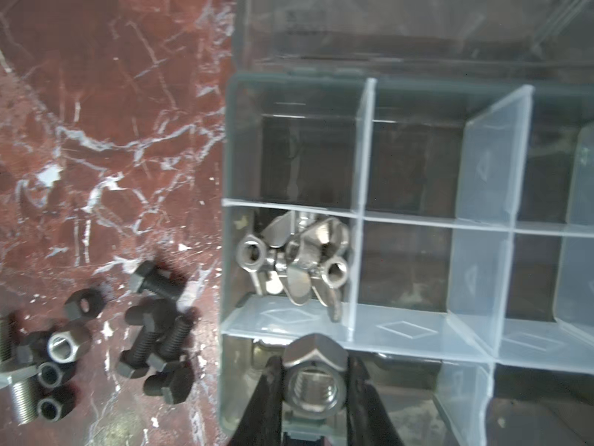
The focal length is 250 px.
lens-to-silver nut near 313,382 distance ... 8.3 centimeters
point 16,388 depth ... 21.0 centimeters
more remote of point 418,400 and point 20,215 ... point 20,215
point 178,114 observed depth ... 19.2 centimeters
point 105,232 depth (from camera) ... 20.8 centimeters
